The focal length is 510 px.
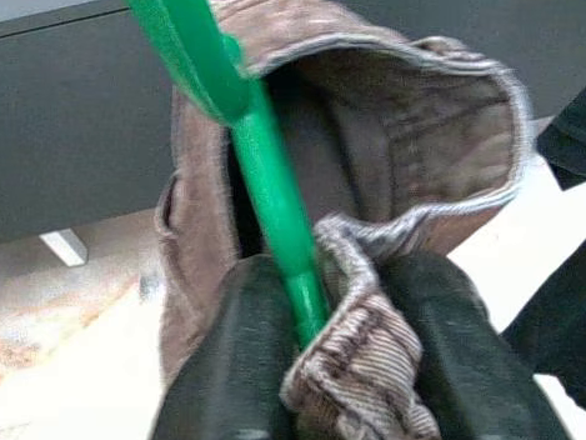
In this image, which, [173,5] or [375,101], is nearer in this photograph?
[173,5]

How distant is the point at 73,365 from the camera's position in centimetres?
86.1

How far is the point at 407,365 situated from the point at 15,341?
1.00 m

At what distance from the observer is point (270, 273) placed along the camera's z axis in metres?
0.08

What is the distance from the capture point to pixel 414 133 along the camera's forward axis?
11.5 cm

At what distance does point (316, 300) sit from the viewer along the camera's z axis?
0.08 metres

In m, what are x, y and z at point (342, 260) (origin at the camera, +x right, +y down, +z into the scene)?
(0.007, 0.006, 0.072)

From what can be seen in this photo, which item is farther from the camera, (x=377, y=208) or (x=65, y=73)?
(x=65, y=73)

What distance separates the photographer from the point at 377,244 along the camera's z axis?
79 mm

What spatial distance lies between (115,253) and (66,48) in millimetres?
511

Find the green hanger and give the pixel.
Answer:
(254,148)

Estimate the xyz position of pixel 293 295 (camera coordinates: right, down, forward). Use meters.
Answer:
(0.000, 0.012, 0.078)

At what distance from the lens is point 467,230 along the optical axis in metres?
0.09

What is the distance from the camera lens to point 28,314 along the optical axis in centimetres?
92.5

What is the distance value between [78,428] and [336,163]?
2.744 feet

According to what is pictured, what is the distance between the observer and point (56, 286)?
950mm

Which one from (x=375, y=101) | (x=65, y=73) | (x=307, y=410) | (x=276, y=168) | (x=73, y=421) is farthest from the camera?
(x=73, y=421)

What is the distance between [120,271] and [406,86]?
930 millimetres
